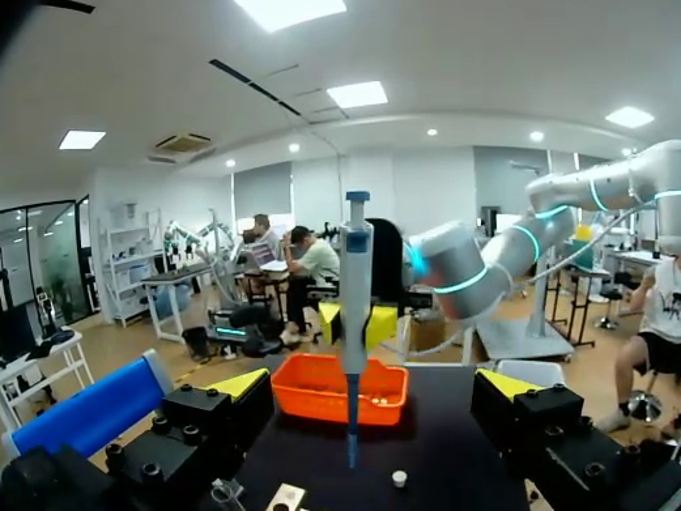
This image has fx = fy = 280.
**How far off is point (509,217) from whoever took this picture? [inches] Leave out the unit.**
170.9

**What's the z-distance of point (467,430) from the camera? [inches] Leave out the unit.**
17.0

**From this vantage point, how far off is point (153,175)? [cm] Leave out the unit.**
419.0

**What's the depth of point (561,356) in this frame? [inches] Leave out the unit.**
66.0

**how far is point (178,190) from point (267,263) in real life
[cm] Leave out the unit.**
358.3

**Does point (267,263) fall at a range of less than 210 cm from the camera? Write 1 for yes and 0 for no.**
0

